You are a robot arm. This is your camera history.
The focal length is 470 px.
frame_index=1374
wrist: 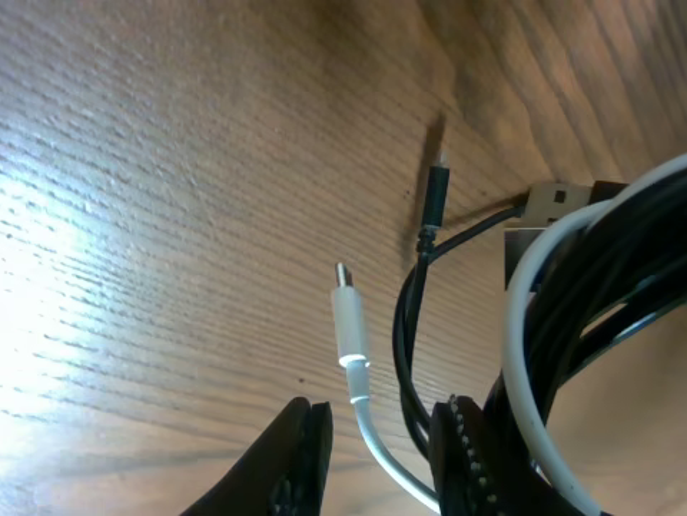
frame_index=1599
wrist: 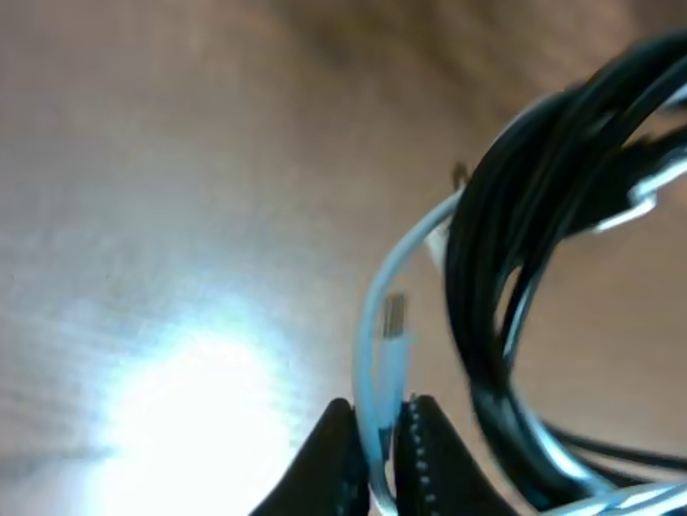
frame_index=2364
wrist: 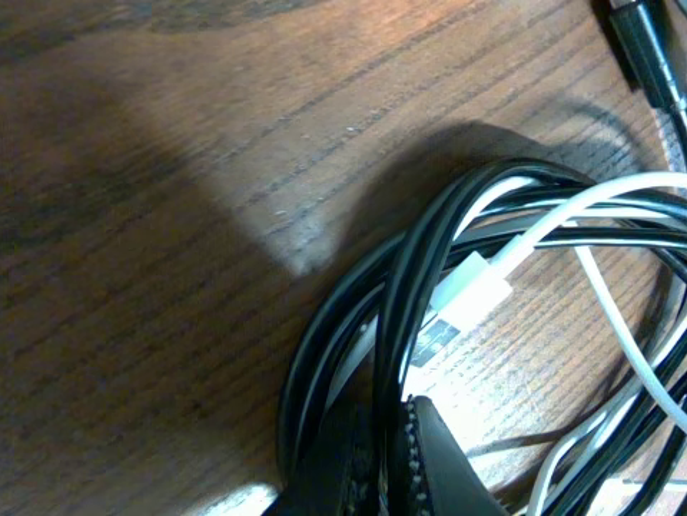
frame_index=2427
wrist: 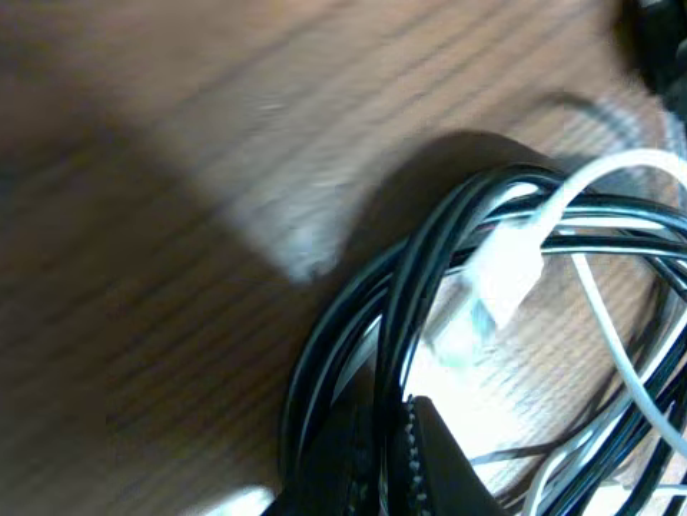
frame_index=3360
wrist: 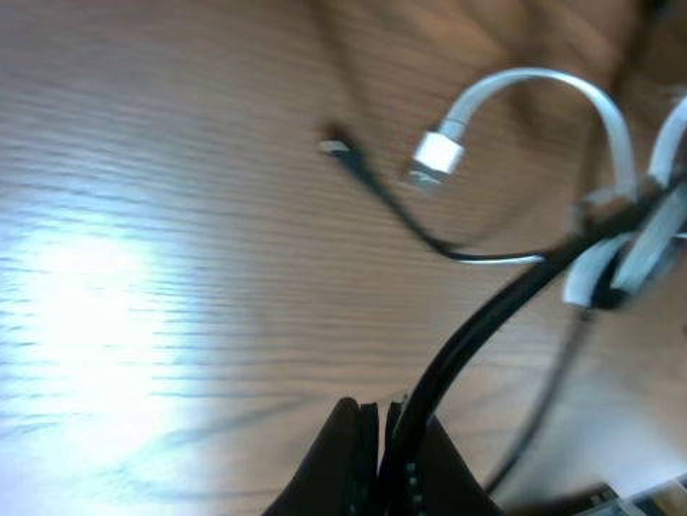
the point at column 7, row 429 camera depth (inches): 7.5
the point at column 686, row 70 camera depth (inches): 9.7
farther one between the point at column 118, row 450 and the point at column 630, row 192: point at column 630, row 192
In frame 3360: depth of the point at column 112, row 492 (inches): 9.0
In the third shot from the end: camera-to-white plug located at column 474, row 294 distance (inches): 3.3
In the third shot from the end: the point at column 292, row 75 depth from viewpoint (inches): 3.0
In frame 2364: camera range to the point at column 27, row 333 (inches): 2.8
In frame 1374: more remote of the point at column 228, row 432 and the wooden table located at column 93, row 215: point at column 228, row 432
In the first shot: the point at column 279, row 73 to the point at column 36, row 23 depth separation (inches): 1.0
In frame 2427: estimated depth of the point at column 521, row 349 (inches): 4.5
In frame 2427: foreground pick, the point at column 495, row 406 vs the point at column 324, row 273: point at column 324, row 273
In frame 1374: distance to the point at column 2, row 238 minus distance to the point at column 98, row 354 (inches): -1.3
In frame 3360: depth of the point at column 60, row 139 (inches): 5.9
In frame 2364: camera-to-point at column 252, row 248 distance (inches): 3.2
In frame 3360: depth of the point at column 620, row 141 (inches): 10.0
